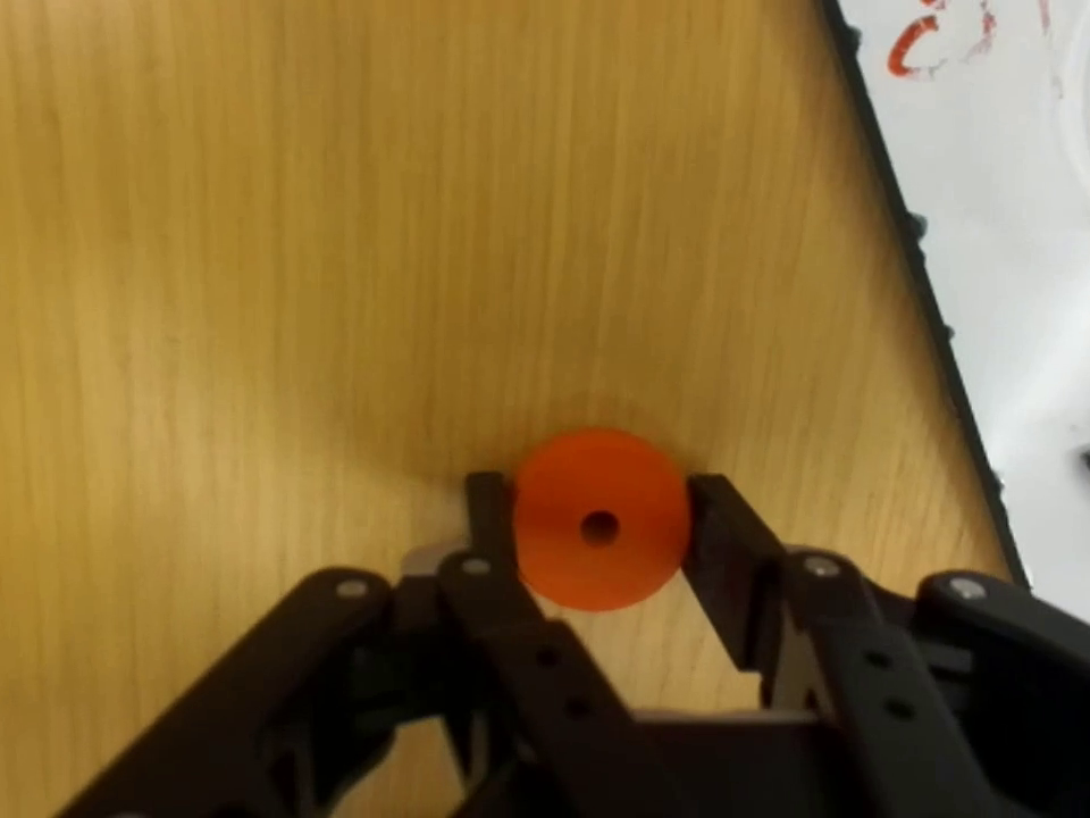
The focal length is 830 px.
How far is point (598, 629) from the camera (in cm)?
17.9
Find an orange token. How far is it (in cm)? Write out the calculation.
Position in the image: (598, 472)
Edge pixels: (601, 427), (601, 611)
Size in the image = 611 - 427 = 184 px
Actual size ≈ 3.6 cm
Depth = focal length * actual size / size in the image = 830 * 3.6 / 184 = 16.2 cm
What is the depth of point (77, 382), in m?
0.159
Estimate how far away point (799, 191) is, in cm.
15.4
